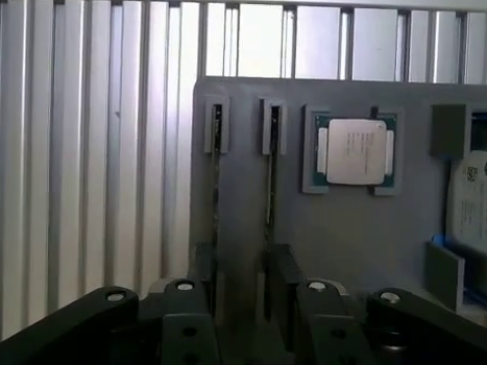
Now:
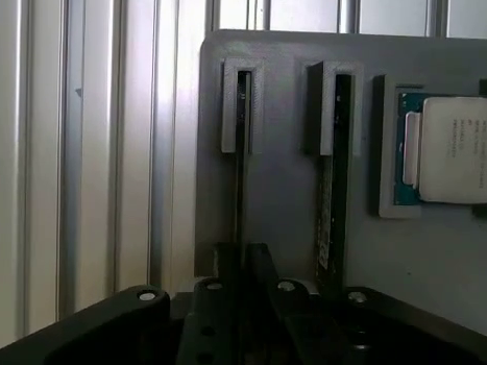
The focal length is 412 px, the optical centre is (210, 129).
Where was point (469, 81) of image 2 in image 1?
[360, 108]
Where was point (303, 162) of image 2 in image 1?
[257, 158]
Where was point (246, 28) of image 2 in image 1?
[222, 74]
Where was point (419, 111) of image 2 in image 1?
[327, 127]
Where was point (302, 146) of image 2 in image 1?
[256, 147]
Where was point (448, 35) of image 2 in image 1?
[352, 78]
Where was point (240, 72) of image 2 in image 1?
[215, 105]
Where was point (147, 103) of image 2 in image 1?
[160, 121]
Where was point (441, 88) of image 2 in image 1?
[344, 112]
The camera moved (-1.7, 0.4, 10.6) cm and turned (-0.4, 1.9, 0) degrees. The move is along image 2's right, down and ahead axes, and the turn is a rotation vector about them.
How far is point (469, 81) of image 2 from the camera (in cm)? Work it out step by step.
Match in image 1: (360, 108)
Lens distortion: small
Without the rotation = (360, 108) rotated by (0.4, -1.9, 0) degrees = (345, 105)
Parallax in x = 345 - 469 = -124 px
Pixels from centre = 345 - 210 = 135 px
Depth = (focal length · move right - pixels from centre · move ahead) / parallax = (412 · (-1.7) - 135 · 10.6) / (-124) = (-700.4 - 1431) / (-124) = -2131.4 / (-124) = 17.2 cm
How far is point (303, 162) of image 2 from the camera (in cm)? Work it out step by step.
Match in image 1: (257, 158)
Lens distortion: small
Without the rotation = (257, 158) rotated by (0.4, -1.9, 0) degrees = (243, 155)
Parallax in x = 243 - 303 = -60 px
Pixels from centre = 243 - 210 = 33 px
Depth = (focal length · move right - pixels from centre · move ahead) / parallax = (412 · (-1.7) - 33 · 10.6) / (-60) = (-700.4 - 349.8) / (-60) = -1050.2 / (-60) = 17.5 cm
